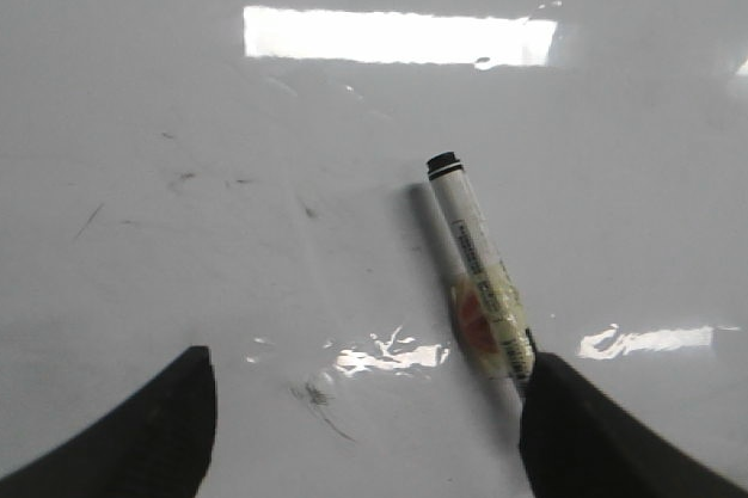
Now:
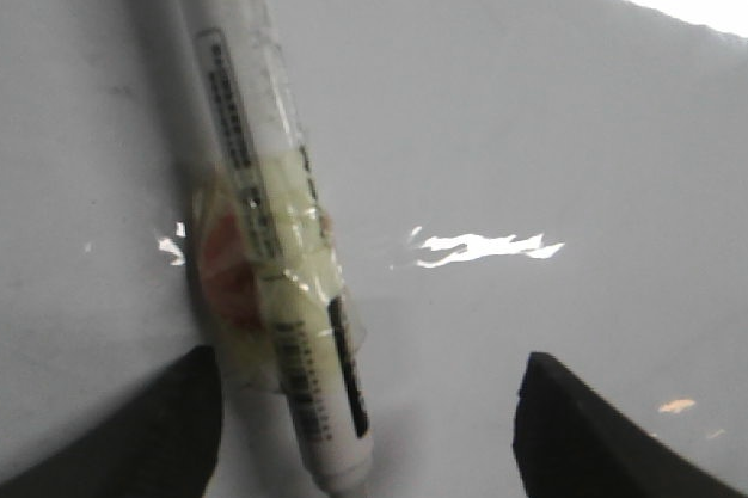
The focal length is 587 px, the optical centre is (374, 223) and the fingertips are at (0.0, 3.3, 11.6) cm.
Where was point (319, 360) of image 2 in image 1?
[525, 356]
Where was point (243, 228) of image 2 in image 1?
[480, 300]
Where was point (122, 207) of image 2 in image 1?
[422, 298]
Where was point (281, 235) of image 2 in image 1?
[499, 300]
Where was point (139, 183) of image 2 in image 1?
[427, 287]
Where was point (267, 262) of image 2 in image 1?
[494, 314]
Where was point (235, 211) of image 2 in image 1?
[476, 293]
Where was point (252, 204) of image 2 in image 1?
[484, 288]
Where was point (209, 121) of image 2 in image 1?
[458, 256]
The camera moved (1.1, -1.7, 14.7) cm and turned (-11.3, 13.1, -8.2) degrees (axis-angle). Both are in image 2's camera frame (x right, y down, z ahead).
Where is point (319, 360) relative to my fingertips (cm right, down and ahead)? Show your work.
Same point in image 1: (525, 356)
Lens distortion: small
Corrected for the turn = (525, 356) rotated by (11.3, -13.1, 8.2) degrees = (374, 246)
Disparity in y = 246 - 360 = -114 px
Pixels from centre = 246 - 223 = 23 px
Depth = (focal length · move down - pixels from centre · move ahead) / disparity = (587 · (-1.7) - 23 · 14.7) / (-114) = (-997.9 - 338.1) / (-114) = -1336 / (-114) = 11.7 cm
Right of the camera = (x - centre x) · depth / focal length = (319 - 374) · 11.7 / 587 = -1.1 cm
Down from the camera = (y - centre y) · depth / focal length = (360 - 223) · 11.7 / 587 = 2.7 cm
Offset = (right, down, depth) - fingertips = (-1.1, 2.7, 11.7) - (0.0, 3.3, 11.6) = (-1.1, -0.6, 0.1) cm
Between the fingers? yes
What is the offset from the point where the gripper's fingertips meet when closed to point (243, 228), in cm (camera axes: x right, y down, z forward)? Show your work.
Same point in image 1: (480, 300)
Lens distortion: small
Corrected for the turn = (480, 300) rotated by (11.3, -13.1, 8.2) degrees = (341, 188)
Disparity in x = 341 - 243 = 98 px
Pixels from centre = 341 - 374 = -33 px
Depth = (focal length · move right - pixels from centre · move ahead) / disparity = (587 · 1.1 - (-33) · 14.7) / 98 = (645.7 - (-485.1)) / 98 = 1130.8 / 98 = 11.5 cm
Right of the camera = (x - centre x) · depth / focal length = (243 - 374) · 11.5 / 587 = -2.6 cm
Down from the camera = (y - centre y) · depth / focal length = (228 - 223) · 11.5 / 587 = 0.1 cm
Offset = (right, down, depth) - fingertips = (-2.6, 0.1, 11.5) - (0.0, 3.3, 11.6) = (-2.6, -3.2, -0.1) cm
Between the fingers? no
